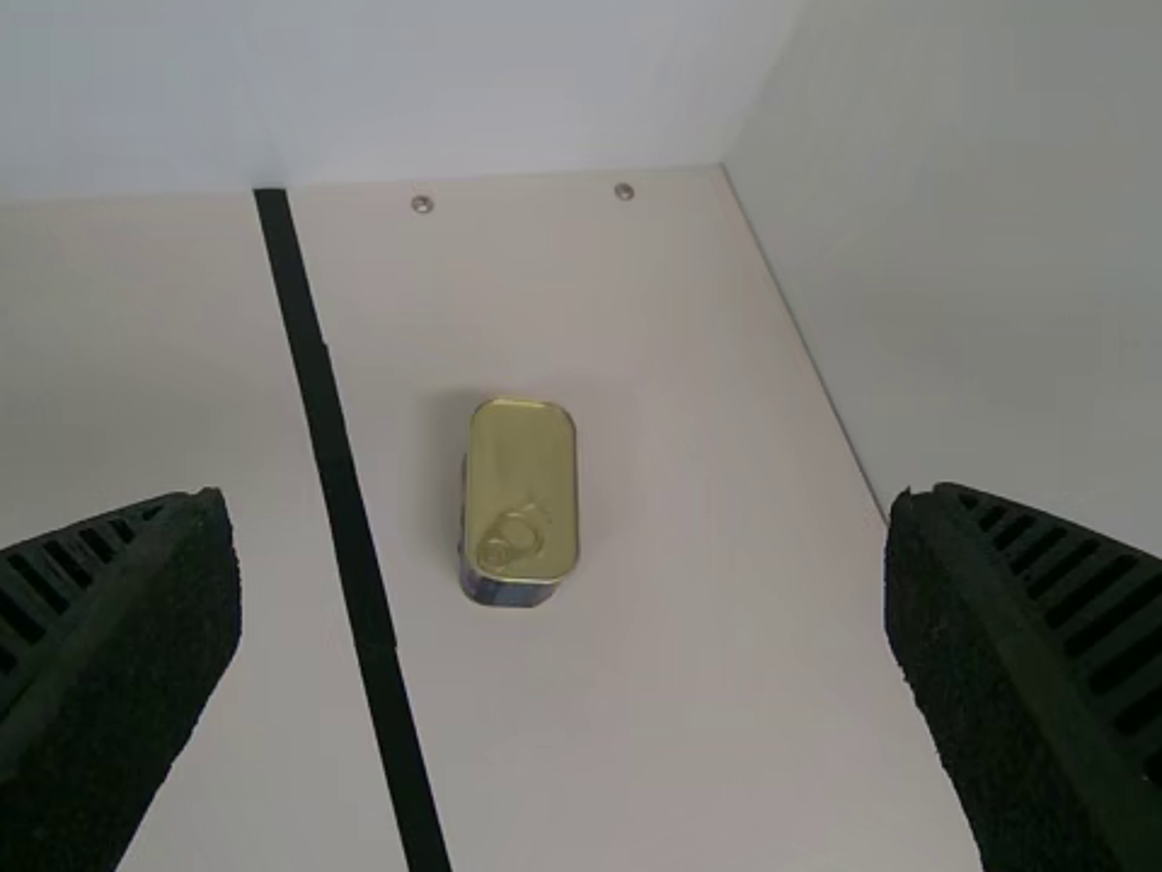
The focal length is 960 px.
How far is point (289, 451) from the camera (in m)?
0.499
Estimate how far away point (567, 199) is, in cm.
63.9
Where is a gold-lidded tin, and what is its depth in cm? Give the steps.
Pixel: (519, 548)
Edge pixels: (519, 398), (519, 606)
Size in pixels = 606 - 398 = 208 px
Real size ≈ 10.7 cm
Distance from the camera = focal length · real size / size in pixels = 960 · 10.7 / 208 = 49.4 cm
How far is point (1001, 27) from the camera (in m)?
0.462
